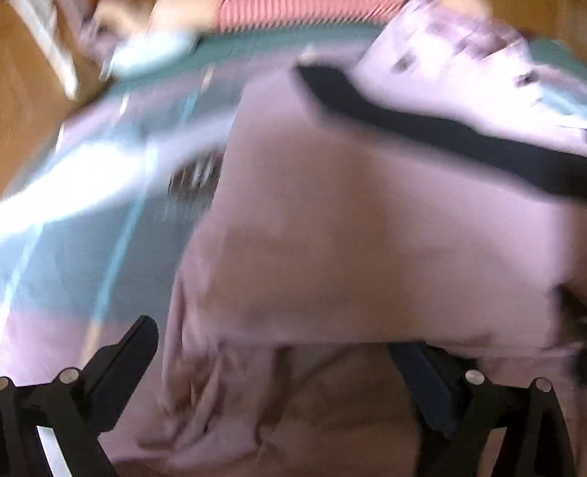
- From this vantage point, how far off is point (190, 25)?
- Maybe 59.2 centimeters.
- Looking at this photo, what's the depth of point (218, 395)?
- About 11.6 centimeters from the camera.
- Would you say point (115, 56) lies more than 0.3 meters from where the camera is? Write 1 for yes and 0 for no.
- 1
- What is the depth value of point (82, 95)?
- 54.6 centimeters from the camera.
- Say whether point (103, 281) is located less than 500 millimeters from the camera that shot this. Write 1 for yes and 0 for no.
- 1
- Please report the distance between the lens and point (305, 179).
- Its depth is about 13.4 centimeters.
